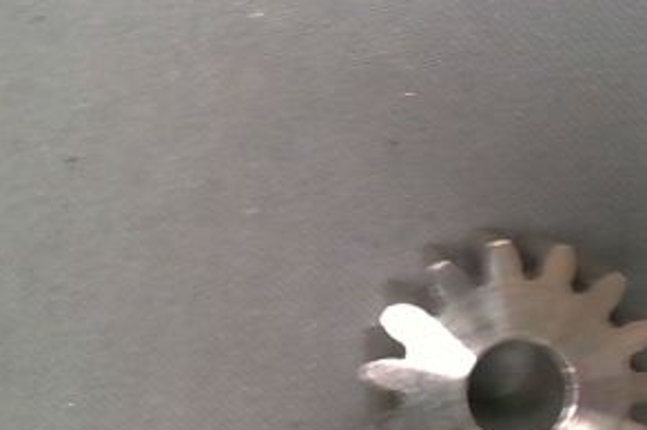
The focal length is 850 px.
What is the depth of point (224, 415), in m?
0.14
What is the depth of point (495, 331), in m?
0.12
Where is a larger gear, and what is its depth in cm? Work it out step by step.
Location: (499, 320)
Endpoints: (382, 428), (641, 350)
Span in the image = √((641 − 382)² + (428 − 350)²) = 270 px
Real span ≈ 3.8 cm
Distance from the camera = focal length × real span / span in the image = 850 × 3.8 / 270 = 12.0 cm
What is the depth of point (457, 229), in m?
0.14
